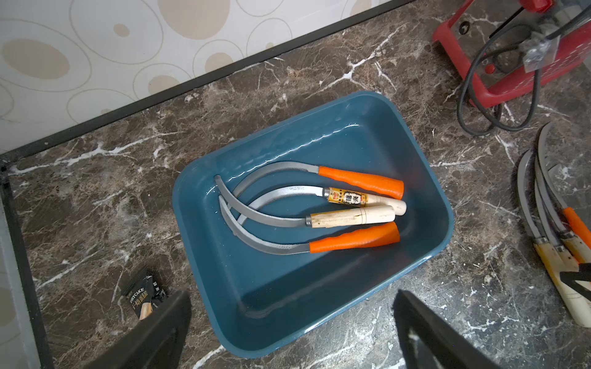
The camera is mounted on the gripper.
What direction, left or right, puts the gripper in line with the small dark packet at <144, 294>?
left
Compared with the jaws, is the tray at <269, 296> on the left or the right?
left
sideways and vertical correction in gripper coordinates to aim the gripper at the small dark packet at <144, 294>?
21.0 cm left, then 17.4 cm down
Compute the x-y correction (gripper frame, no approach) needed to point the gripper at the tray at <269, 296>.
3.6 cm left, then 19.9 cm down
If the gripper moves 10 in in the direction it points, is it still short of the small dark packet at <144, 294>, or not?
no
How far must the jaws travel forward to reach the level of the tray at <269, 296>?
14.7 cm
